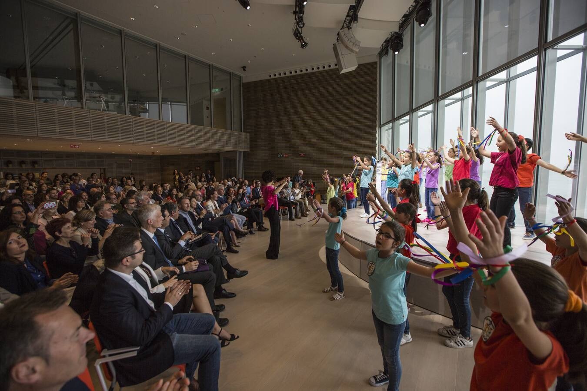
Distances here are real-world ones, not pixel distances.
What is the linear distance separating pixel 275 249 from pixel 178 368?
3.21 metres

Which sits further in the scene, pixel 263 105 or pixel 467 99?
pixel 263 105

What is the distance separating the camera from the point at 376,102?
13273mm

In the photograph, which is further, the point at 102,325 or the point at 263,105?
the point at 263,105

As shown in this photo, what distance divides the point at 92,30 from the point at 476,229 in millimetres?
12808

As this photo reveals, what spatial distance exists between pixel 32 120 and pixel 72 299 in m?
8.87

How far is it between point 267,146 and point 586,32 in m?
13.7

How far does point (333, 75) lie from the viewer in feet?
46.5

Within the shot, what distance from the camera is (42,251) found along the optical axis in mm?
3541

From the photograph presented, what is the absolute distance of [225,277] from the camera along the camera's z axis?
4.64 m

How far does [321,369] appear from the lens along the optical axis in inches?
93.0

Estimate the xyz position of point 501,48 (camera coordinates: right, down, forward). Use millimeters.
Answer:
(3652, -2578, 4844)

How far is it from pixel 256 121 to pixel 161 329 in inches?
604

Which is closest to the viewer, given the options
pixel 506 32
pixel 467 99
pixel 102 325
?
pixel 102 325

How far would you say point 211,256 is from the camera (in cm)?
380

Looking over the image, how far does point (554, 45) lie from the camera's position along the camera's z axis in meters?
3.84

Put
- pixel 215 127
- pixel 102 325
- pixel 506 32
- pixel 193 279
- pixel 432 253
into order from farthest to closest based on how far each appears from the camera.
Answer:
pixel 215 127 > pixel 506 32 > pixel 193 279 > pixel 432 253 > pixel 102 325

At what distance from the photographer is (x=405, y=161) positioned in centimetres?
604

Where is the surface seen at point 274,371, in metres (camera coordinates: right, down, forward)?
(-0.16, 1.50, 2.35)

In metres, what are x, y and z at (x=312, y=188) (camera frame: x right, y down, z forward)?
(0.91, -0.32, 12.95)

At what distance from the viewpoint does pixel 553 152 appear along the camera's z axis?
4.06m

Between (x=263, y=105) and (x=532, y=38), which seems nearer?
(x=532, y=38)

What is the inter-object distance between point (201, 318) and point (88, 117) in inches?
398
